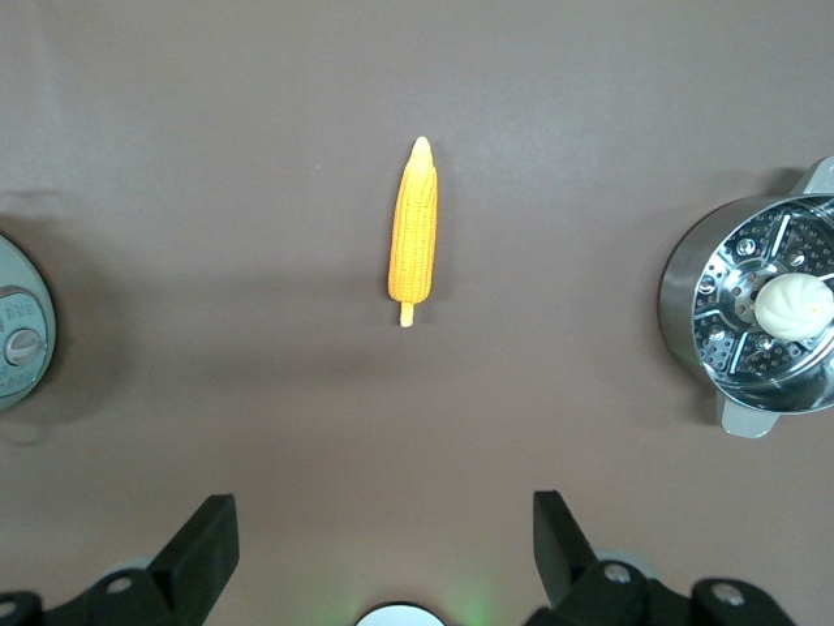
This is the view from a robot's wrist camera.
Input: What's the biggest dimension of the corn? Measure in cm.
Output: 21.4 centimeters
Input: Is the breadth of the corn smaller than 6.3 centimeters? (yes/no)
Output: yes
Input: How much distance separates the camera from the corn? Measure in cm.
Output: 55.8 centimeters
